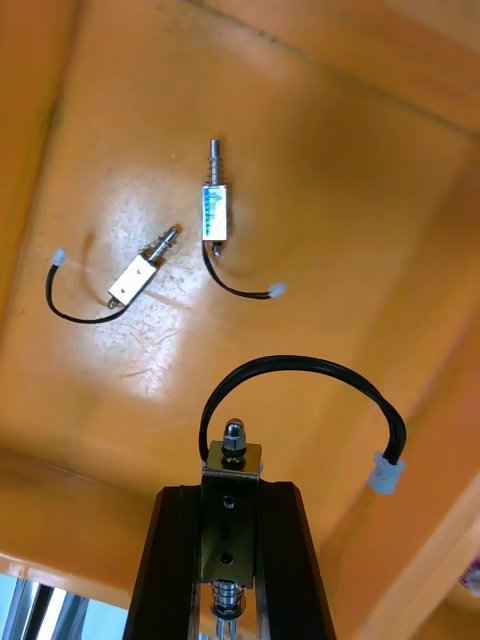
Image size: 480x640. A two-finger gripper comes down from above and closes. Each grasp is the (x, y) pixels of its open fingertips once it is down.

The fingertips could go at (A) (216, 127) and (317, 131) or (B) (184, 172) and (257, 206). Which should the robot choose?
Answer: B

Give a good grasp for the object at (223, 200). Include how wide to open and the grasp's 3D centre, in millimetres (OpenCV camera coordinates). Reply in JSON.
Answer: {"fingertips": [[186, 210], [246, 212]], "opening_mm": 33, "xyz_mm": [-8, -55, 220]}

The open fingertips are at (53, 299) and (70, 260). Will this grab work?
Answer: No

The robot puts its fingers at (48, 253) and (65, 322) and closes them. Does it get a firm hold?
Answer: No

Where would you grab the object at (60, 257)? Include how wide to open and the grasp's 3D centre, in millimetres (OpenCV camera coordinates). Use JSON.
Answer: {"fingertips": [[40, 269], [82, 291]], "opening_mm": 27, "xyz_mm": [-99, -18, 231]}

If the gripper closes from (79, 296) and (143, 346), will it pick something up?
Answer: No

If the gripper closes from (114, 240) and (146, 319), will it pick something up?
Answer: Yes

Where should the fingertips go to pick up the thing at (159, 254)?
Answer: [[120, 248], [168, 290]]

